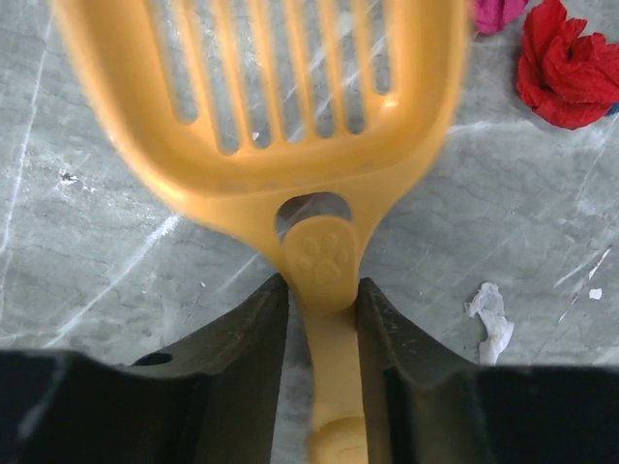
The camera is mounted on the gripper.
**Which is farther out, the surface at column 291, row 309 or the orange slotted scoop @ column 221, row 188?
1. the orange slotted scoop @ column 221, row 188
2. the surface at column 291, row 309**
2. the surface at column 291, row 309

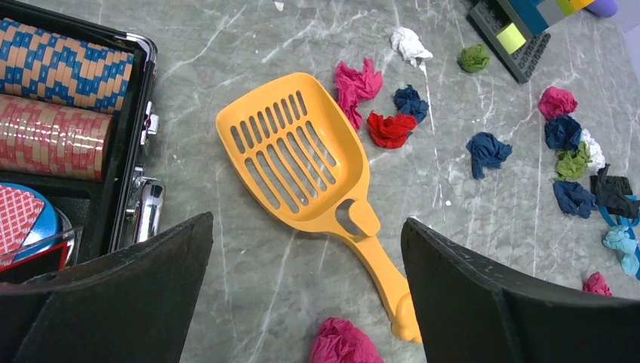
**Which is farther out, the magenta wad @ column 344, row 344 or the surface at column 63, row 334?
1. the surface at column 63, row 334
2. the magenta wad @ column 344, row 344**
2. the magenta wad @ column 344, row 344

